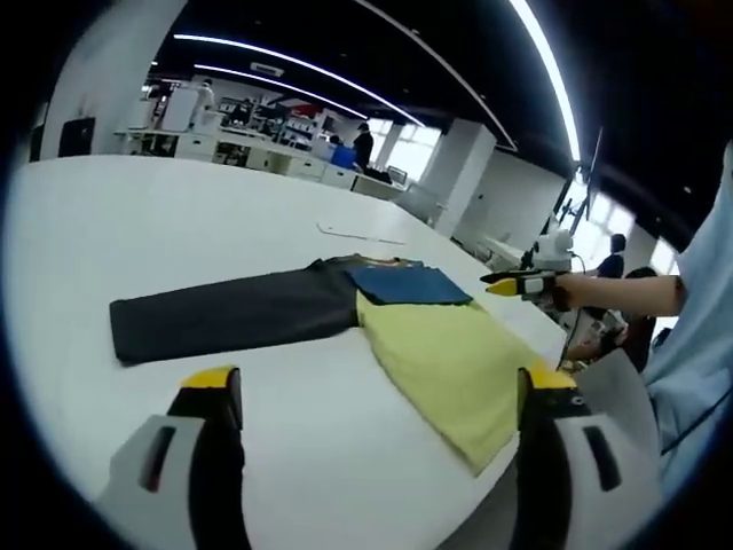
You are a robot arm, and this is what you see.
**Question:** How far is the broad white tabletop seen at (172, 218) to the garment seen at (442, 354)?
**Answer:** 21.0 in.

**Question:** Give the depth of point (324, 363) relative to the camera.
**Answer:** 9.4 in.

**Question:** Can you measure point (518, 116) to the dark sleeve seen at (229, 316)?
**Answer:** 175.0 in.

